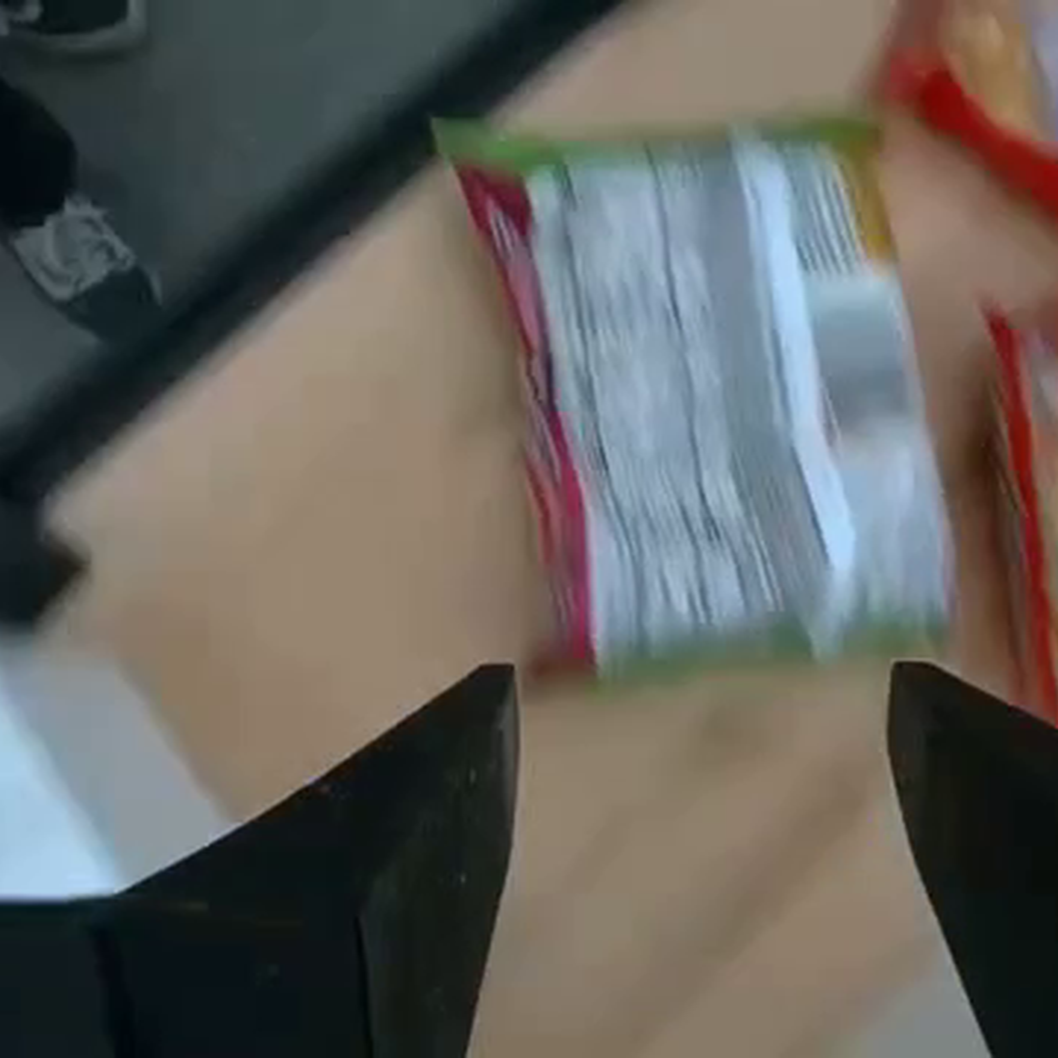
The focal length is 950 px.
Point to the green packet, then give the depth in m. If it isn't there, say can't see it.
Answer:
column 721, row 386, 0.210 m
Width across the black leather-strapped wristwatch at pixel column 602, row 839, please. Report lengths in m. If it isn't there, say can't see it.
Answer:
can't see it
